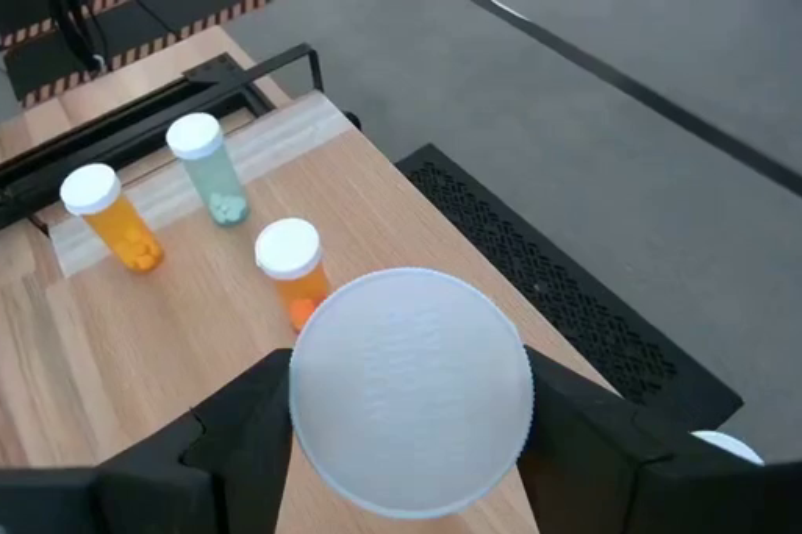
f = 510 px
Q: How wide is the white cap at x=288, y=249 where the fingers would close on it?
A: I'd estimate 2.6 cm.
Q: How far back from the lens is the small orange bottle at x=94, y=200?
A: It's about 23.1 cm away.
